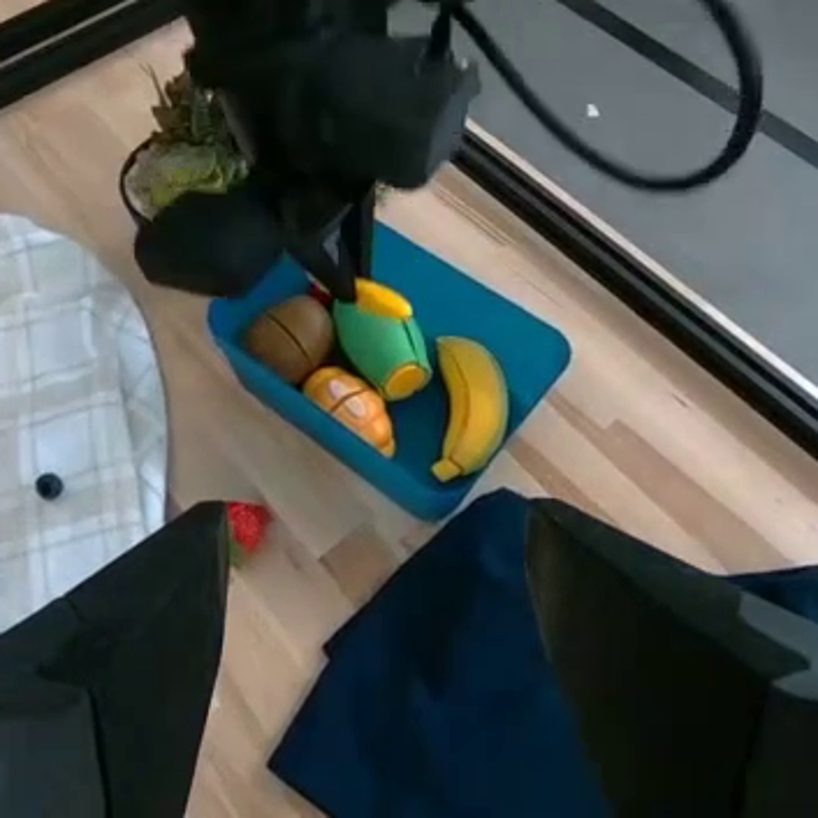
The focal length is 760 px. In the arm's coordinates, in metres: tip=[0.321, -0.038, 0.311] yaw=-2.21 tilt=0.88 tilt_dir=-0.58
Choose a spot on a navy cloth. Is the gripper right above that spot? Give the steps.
Navy cloth: pixel (432, 726)
Going straight down, the gripper lands at: (382, 749)
Offset right in the picture ~ 0.026 m
Offset up in the picture ~ 0.010 m
Picture right, in the arm's axes = (cos(yaw), sin(yaw)) = (cos(-2.21), sin(-2.21)) = (-0.597, -0.803)
Picture up, in the arm's axes = (-sin(yaw), cos(yaw)) = (0.803, -0.597)
Move = offset right * picture right + offset up * picture up = 0.026 * (-0.597, -0.803) + 0.010 * (0.803, -0.597) = (-0.007, -0.027) m
Target = tip + move = (0.321, -0.038) + (-0.007, -0.027) = (0.314, -0.065) m
Distance to move = sqrt((-0.007)**2 + (-0.027)**2) = 0.028 m
Lined up (within 0.02 m)? 0.028 >= 0.02, so no
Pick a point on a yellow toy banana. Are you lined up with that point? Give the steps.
Yellow toy banana: pixel (469, 364)
Going straight down, the gripper lands at: (382, 749)
Offset right in the picture ~ 0.061 m
Offset up in the picture ~ 0.212 m
Picture right, in the arm's axes = (cos(yaw), sin(yaw)) = (cos(-2.21), sin(-2.21)) = (-0.597, -0.803)
Picture up, in the arm's axes = (-sin(yaw), cos(yaw)) = (0.803, -0.597)
Move = offset right * picture right + offset up * picture up = 0.061 * (-0.597, -0.803) + 0.212 * (0.803, -0.597) = (0.134, -0.176) m
Target = tip + move = (0.321, -0.038) + (0.134, -0.176) = (0.455, -0.214) m
Distance to move = sqrt(0.134**2 + (-0.176)**2) = 0.221 m
Lined up (within 0.02 m)? 0.221 >= 0.02, so no
